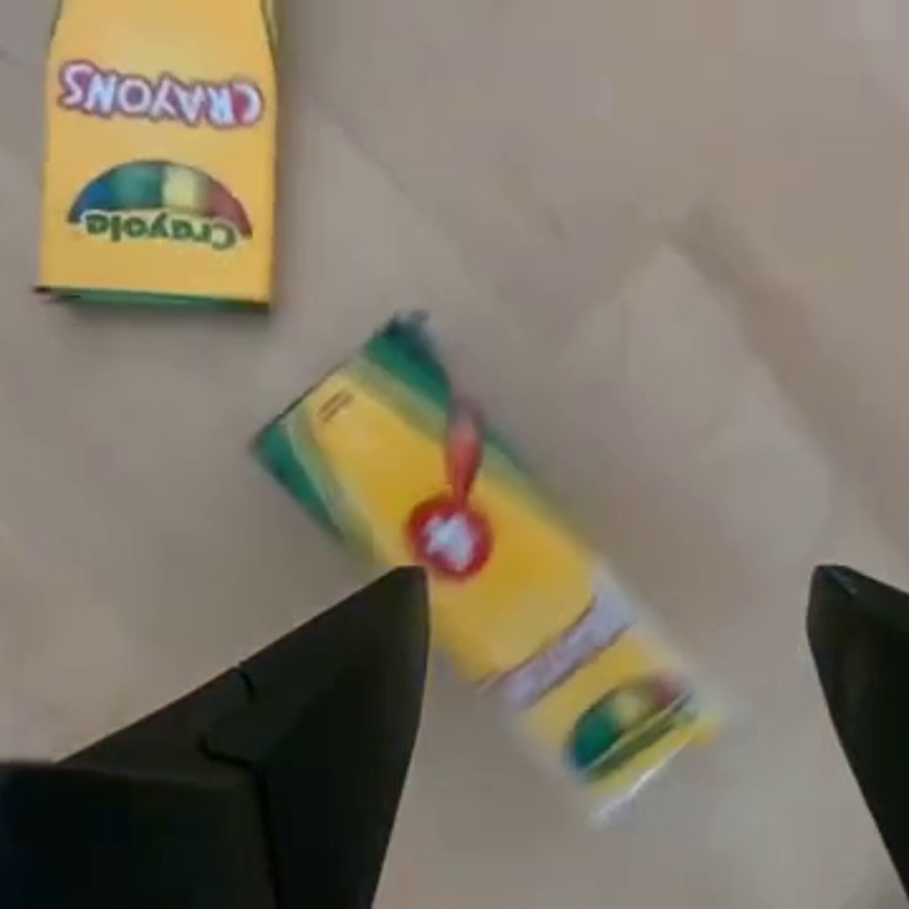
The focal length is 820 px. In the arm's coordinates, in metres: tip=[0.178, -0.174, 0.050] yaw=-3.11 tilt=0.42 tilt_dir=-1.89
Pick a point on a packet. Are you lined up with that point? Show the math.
Packet: at (160, 147)
Going straight down, the gripper lands at: (564, 568)
Offset right in the image ≈ -0.071 m
Offset up in the image ≈ 0.072 m
Image right, in the arm's axes = (cos(yaw), sin(yaw)) = (cos(-3.11), sin(-3.11)) = (-1.000, -0.032)
Image up, in the arm's axes = (-sin(yaw), cos(yaw)) = (0.032, -1.000)
Move = offset right × image right + offset up × image up = -0.071 × (-1.000, -0.032) + 0.072 × (0.032, -1.000) = (0.073, -0.070) m
Goal = tip + move = (0.178, -0.174) + (0.073, -0.070) = (0.251, -0.244) m
Length of the move = √(0.073² + (-0.070)²) = 0.101 m
Lined up (within 0.02 m)? 0.101 ≥ 0.02, so no
